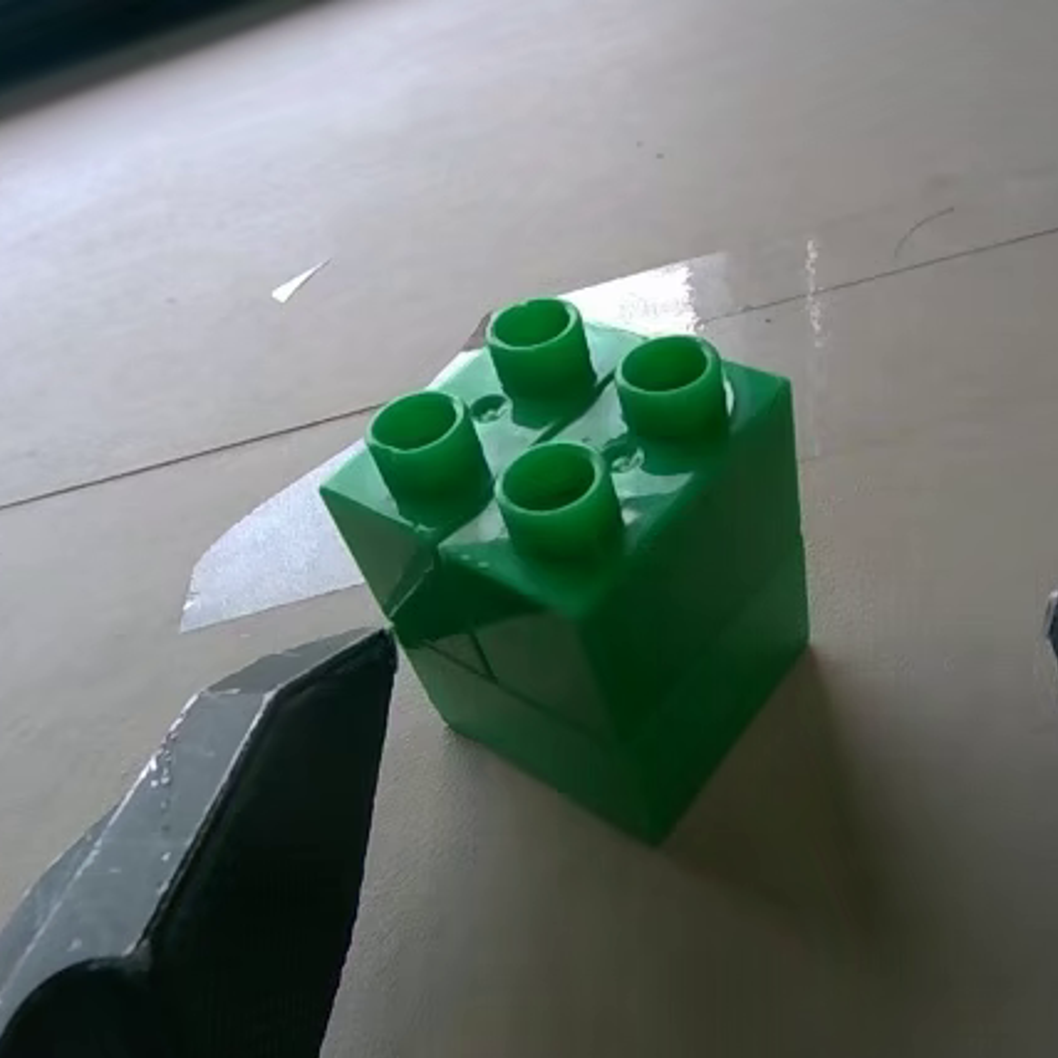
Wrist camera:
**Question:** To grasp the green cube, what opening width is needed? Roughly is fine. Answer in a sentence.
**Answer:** It measures about 5 cm.

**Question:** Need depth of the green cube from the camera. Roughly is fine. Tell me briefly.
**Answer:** Close to 8 cm.

